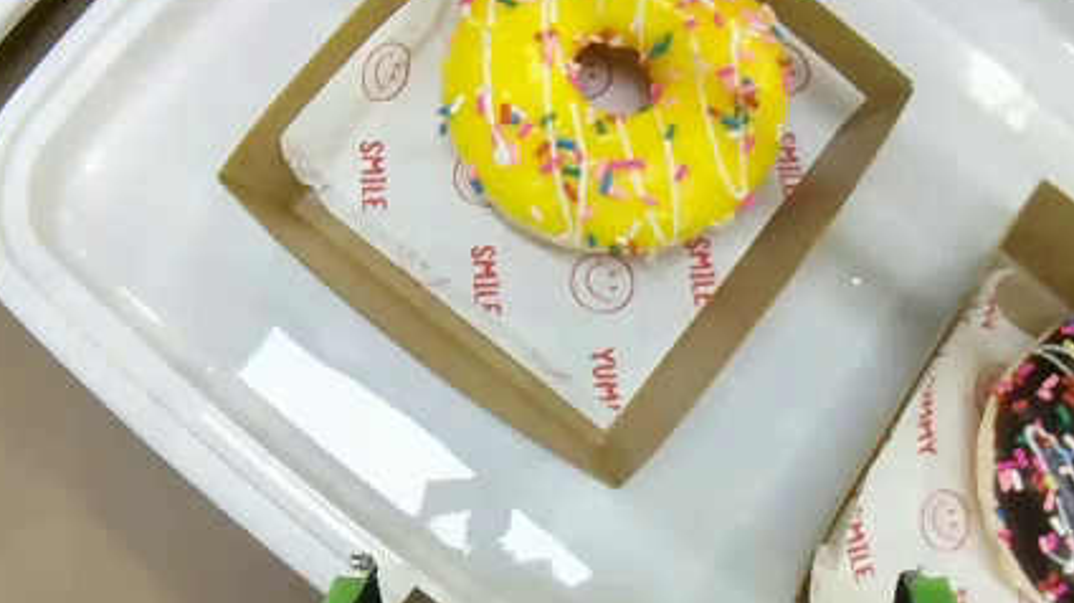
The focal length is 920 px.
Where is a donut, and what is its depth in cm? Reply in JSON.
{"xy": [583, 176], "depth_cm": 22.6}
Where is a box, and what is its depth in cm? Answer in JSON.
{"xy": [257, 176], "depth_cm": 22.9}
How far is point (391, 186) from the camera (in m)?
0.253
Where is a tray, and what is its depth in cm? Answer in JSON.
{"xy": [639, 599], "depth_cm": 24.3}
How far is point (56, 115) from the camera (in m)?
0.229
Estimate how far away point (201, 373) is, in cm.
23.8
